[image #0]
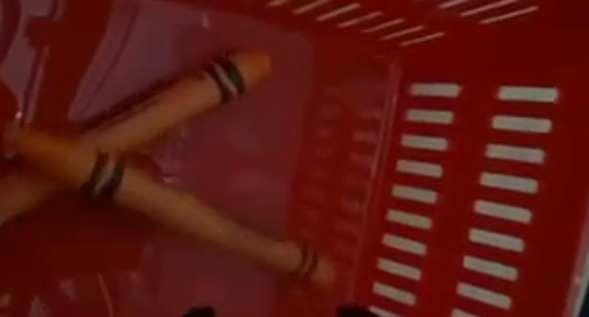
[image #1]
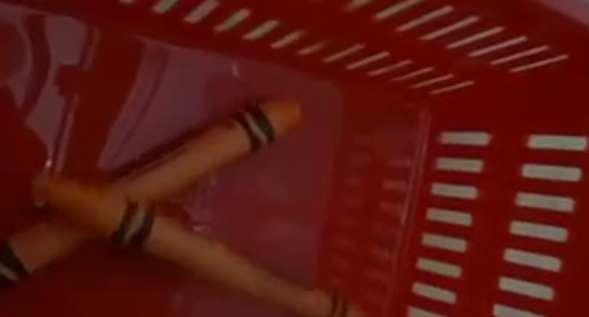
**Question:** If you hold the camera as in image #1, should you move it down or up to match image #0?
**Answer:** down

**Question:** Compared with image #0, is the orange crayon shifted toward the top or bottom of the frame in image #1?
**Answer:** bottom

